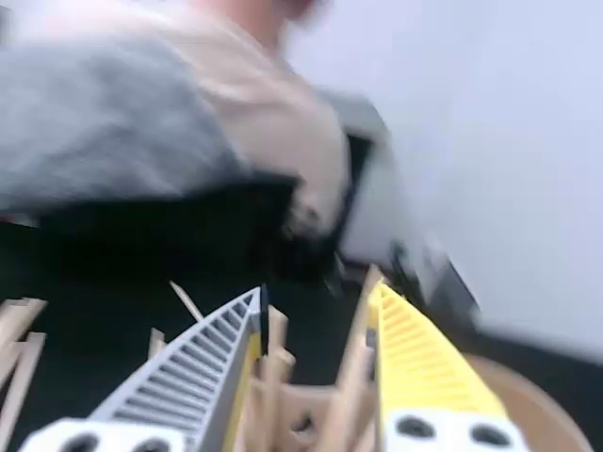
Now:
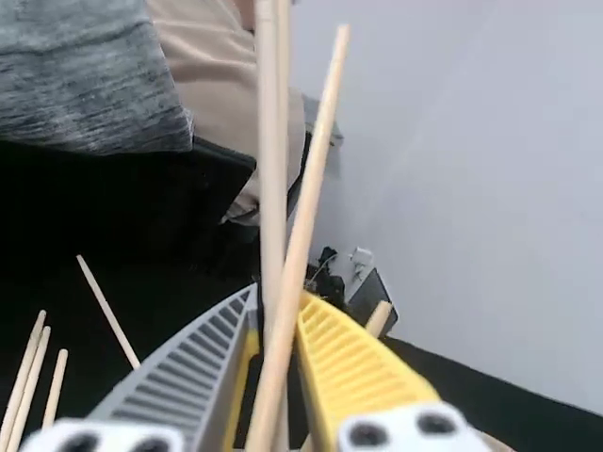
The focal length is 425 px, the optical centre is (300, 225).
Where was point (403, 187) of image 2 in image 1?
[460, 175]
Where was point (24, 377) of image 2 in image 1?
hidden
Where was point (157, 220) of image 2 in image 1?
[230, 241]
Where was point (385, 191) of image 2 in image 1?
[443, 182]
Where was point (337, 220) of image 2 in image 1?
[400, 219]
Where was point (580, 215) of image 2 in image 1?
out of view
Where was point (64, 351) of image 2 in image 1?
hidden
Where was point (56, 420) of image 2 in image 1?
hidden
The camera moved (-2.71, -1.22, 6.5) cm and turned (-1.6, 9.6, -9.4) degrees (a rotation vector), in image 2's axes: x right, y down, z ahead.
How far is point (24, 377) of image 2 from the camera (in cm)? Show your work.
Same point in image 1: hidden, so can't triangulate
Depth ~ 28.1 cm
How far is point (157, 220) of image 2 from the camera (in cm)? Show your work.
Same point in image 1: (230, 241)
Lens distortion: small
Without the rotation = (230, 241) rotated by (1.6, -9.6, 9.4) degrees = (154, 211)
Parallax in y = 211 - 220 = -9 px, too small to triangulate
Depth ~ 45.3 cm
